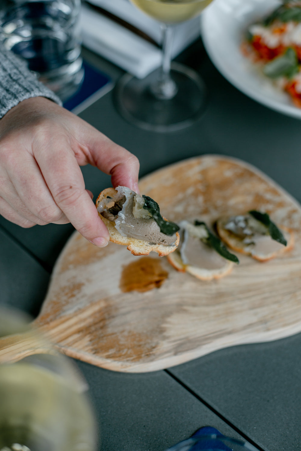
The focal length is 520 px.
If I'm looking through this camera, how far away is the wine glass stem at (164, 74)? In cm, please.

44.8 cm

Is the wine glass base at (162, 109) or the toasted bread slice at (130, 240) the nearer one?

the toasted bread slice

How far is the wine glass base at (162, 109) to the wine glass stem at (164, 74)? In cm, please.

3.0 cm

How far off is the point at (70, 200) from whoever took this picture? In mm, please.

290 mm

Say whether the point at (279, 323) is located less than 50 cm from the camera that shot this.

yes

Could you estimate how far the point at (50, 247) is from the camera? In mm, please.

382 mm

